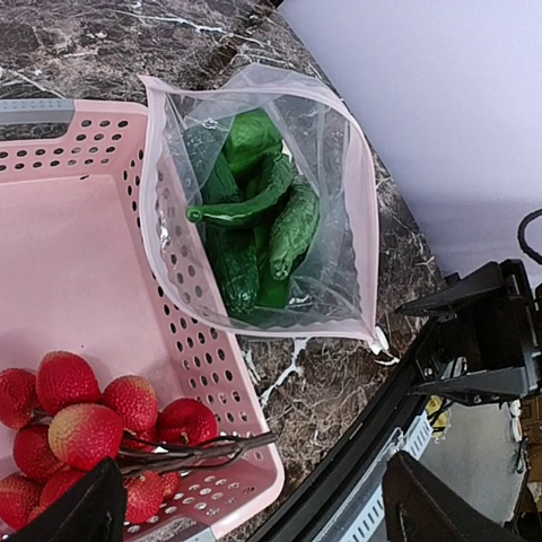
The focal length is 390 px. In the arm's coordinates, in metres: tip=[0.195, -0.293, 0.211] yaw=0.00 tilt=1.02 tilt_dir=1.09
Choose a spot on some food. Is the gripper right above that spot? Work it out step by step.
Food: at (84, 431)
Where the gripper would land: (85, 449)
Gap right in the picture ≈ -0.021 m
Gap up in the picture ≈ 0.012 m
Picture right, in the arm's axes = (cos(yaw), sin(yaw)) = (cos(0.00), sin(0.00)) = (1.000, 0.000)
Picture up, in the arm's axes = (-sin(yaw), cos(yaw)) = (0.000, 1.000)
Move = gap right * picture right + gap up * picture up = -0.021 * (1.000, 0.000) + 0.012 * (0.000, 1.000) = (-0.021, 0.012) m
New position = tip + move = (0.195, -0.293) + (-0.021, 0.012) = (0.174, -0.281) m
Distance to move = sqrt((-0.021)^2 + 0.012^2) = 0.024 m
Lined up (within 0.02 m)? 0.024 >= 0.02, so no
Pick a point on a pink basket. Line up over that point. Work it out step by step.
Pink basket: at (22, 260)
Where the gripper would land: (85, 449)
Gap right in the picture ≈ -0.066 m
Gap up in the picture ≈ 0.128 m
Picture right, in the arm's axes = (cos(yaw), sin(yaw)) = (cos(0.00), sin(0.00)) = (1.000, 0.000)
Picture up, in the arm's axes = (-sin(yaw), cos(yaw)) = (0.000, 1.000)
Move = gap right * picture right + gap up * picture up = -0.066 * (1.000, 0.000) + 0.128 * (0.000, 1.000) = (-0.066, 0.128) m
New position = tip + move = (0.195, -0.293) + (-0.066, 0.128) = (0.129, -0.165) m
Distance to move = sqrt((-0.066)^2 + 0.128^2) = 0.144 m
Lined up before moving (within 0.02 m)? 0.144 >= 0.02, so no
